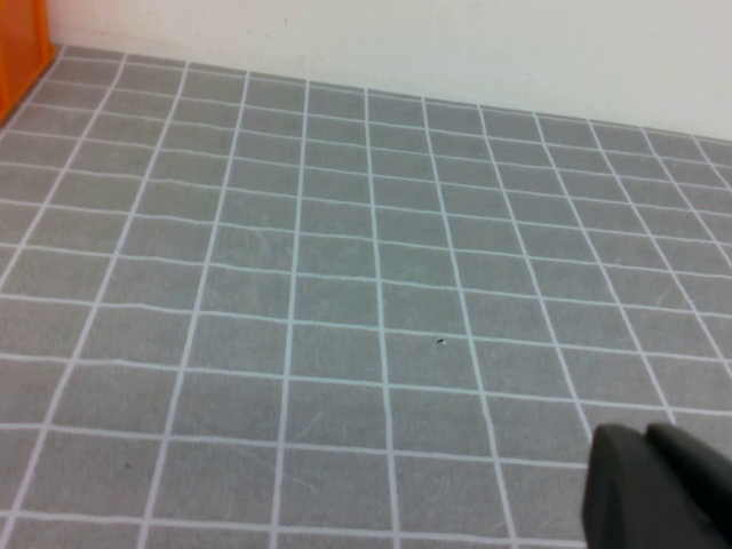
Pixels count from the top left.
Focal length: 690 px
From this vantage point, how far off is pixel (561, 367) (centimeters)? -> 38.6 centimeters
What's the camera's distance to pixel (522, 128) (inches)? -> 23.5 inches
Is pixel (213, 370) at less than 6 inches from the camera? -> no
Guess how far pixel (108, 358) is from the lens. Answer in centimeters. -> 33.7 centimeters
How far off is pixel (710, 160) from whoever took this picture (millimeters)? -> 610 millimeters
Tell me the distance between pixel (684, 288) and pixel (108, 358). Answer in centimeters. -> 35.8 centimeters
